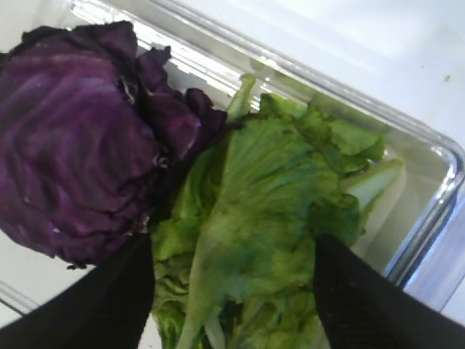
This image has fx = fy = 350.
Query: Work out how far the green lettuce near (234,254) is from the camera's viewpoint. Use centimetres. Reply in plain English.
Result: Its depth is about 15.0 cm.
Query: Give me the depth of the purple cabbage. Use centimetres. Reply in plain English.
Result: Somewhere near 13.6 cm.
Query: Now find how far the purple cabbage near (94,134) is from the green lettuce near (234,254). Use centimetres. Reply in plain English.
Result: Just about 7.4 cm.
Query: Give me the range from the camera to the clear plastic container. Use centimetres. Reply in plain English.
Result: Depth: 17.2 cm.
